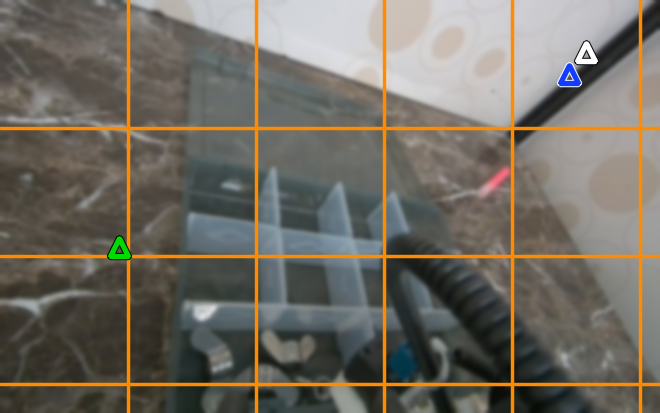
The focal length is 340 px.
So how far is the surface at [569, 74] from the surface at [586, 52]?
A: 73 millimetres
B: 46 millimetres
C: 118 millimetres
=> B
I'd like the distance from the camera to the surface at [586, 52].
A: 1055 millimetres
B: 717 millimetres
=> B
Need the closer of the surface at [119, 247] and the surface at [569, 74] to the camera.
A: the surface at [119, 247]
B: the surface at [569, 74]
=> A
